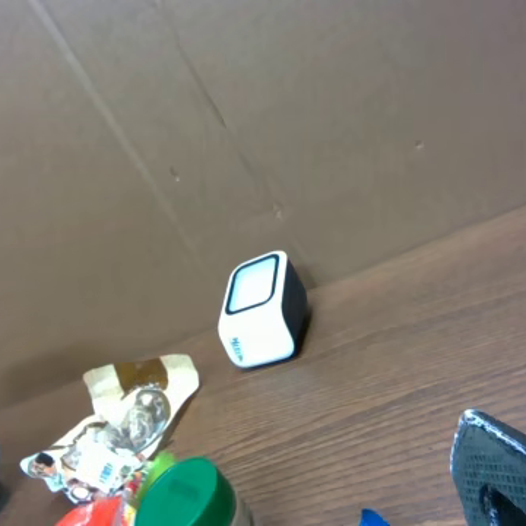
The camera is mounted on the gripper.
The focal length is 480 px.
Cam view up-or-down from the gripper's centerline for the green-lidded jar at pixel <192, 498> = down
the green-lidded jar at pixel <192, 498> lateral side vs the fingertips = left
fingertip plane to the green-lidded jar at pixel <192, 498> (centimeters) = 14.2
